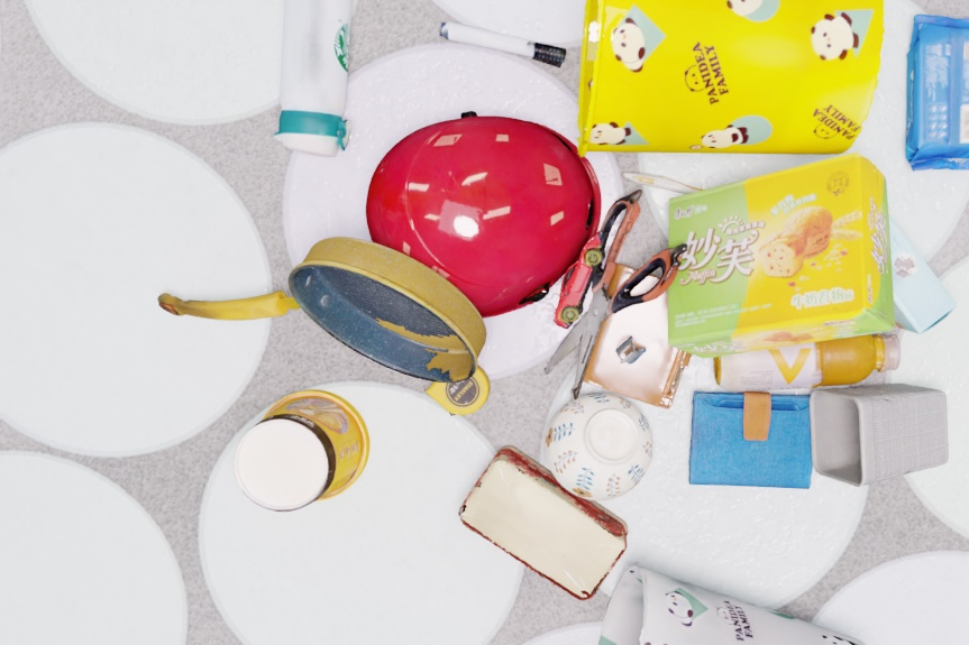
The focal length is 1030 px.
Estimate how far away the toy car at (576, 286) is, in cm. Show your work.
Edges: (602, 236), (554, 323)
Actual span across the view: about 10.0 cm
Apparent span = sqrt((602 - 554)^2 + (323 - 236)^2) = 99 px
Depth = focal length * actual span / apparent span = 1030 * 10.0 / 99 = 104.0 cm
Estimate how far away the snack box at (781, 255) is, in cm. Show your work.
Edges: (669, 245), (890, 245)
Actual span across the view: about 21.1 cm
Apparent span = 890 - 669 = 221 px
Depth = focal length * actual span / apparent span = 1030 * 21.1 / 221 = 98.3 cm
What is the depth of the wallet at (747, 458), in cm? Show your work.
Edges: (690, 439), (810, 439)
Actual span across the view: about 12.8 cm
Apparent span = 810 - 690 = 120 px
Depth = focal length * actual span / apparent span = 1030 * 12.8 / 120 = 109.9 cm
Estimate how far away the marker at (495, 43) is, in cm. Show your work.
Edges: (439, 27), (564, 58)
Actual span across the view: about 13.2 cm
Apparent span = sqrt((564 - 439)^2 + (58 - 27)^2) = 129 px
Depth = focal length * actual span / apparent span = 1030 * 13.2 / 129 = 105.4 cm
